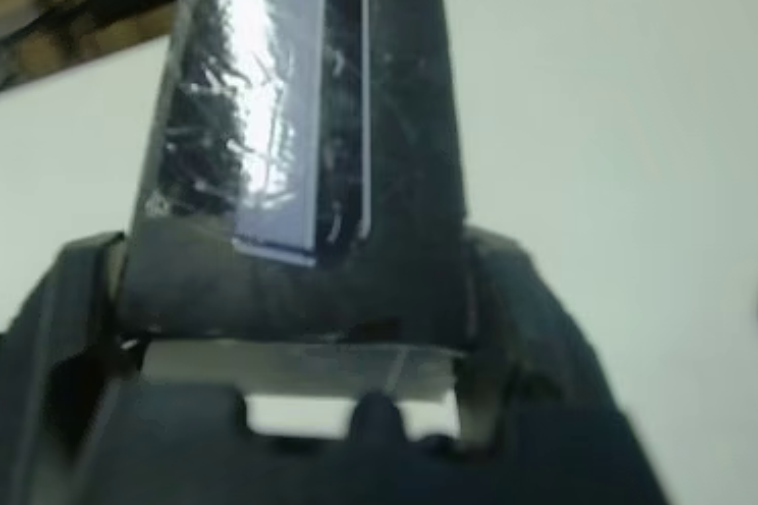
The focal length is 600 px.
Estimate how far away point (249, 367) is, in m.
0.09
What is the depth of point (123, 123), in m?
0.50
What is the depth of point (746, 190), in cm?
27.9
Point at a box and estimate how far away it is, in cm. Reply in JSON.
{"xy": [298, 212], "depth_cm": 9.5}
